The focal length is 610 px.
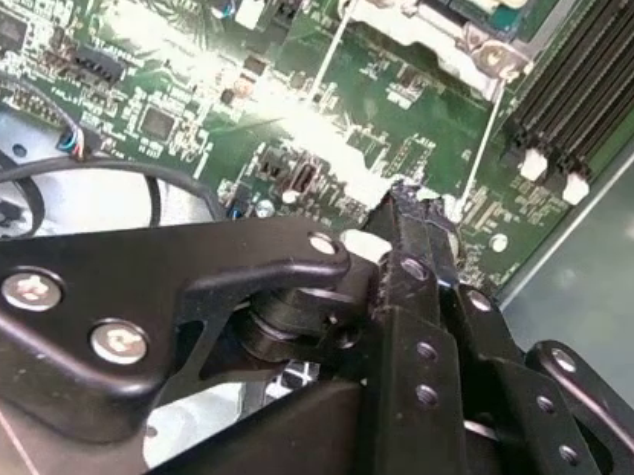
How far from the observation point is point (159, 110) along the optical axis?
0.779 ft

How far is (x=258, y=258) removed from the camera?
101 mm

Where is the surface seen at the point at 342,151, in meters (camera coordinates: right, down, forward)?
(0.011, -0.034, 0.241)

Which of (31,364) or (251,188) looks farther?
(251,188)

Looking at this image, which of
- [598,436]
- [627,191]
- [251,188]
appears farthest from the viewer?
[251,188]

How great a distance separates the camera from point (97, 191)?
0.895ft

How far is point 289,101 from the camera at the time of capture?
0.762 feet

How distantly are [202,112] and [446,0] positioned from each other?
0.322 ft

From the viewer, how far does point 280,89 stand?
23.0 cm

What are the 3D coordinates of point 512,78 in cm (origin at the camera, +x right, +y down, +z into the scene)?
(7.1, -5.7, 21.6)

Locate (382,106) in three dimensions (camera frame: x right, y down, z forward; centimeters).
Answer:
(2.5, -5.0, 23.0)

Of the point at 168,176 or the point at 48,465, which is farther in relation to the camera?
the point at 168,176

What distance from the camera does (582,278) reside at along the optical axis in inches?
8.82

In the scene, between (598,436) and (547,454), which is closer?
(547,454)

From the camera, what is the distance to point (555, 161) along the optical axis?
0.224 meters

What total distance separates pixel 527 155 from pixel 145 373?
0.618ft

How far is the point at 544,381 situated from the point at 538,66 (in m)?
0.153

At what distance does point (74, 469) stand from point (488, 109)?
20.1cm

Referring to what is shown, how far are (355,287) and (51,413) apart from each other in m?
0.061

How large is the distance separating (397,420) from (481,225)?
0.631 ft

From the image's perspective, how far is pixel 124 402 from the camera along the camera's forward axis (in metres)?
0.066

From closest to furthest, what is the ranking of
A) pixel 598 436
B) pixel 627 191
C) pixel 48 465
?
pixel 48 465 < pixel 598 436 < pixel 627 191

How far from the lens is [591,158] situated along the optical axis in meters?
0.231
